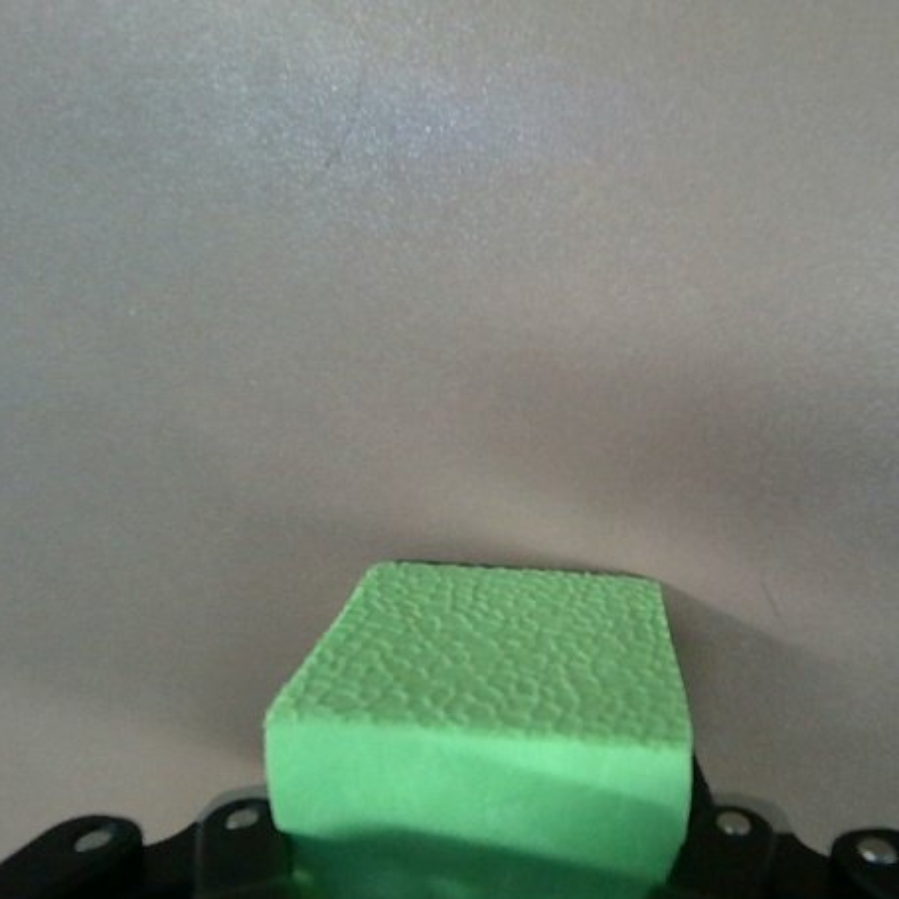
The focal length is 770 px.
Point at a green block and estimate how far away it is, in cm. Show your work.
Location: (479, 741)
Edge pixels: (267, 754), (690, 754)
Apparent size = 690 − 267 = 423 px
Physical size ≈ 5.7 cm
Distance from the camera = focal length × physical size ÷ apparent size = 770 × 5.7 ÷ 423 = 10.4 cm
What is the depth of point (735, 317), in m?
0.141
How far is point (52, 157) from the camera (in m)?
0.148
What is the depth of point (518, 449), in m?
0.153
